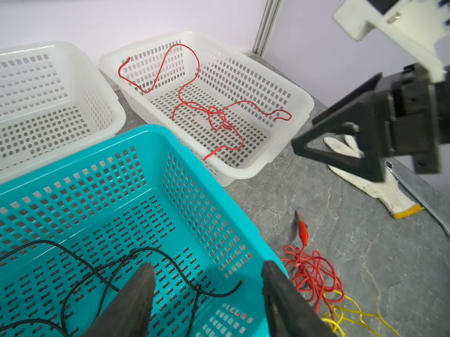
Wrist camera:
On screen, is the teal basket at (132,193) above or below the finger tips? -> The teal basket at (132,193) appears above the finger tips in the photo.
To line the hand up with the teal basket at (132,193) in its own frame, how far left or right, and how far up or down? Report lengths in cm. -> The sideways and vertical offset from the gripper's axis to the teal basket at (132,193) is 11.4 centimeters to the left and 8.9 centimeters down.
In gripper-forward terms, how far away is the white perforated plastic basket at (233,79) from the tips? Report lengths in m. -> Along the gripper's pointing direction, the white perforated plastic basket at (233,79) lies ahead of the fingertips by 0.427 meters.
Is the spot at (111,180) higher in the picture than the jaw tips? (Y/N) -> Y.
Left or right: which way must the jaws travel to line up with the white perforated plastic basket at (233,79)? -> In this image, the white perforated plastic basket at (233,79) sits on the gripper's right.
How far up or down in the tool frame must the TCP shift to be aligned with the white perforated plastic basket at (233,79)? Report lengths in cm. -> The up/down offset of the white perforated plastic basket at (233,79) from the tool axis, in gripper coordinates, is 5.8 centimeters up.
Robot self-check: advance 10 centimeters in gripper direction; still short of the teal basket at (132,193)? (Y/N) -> Y
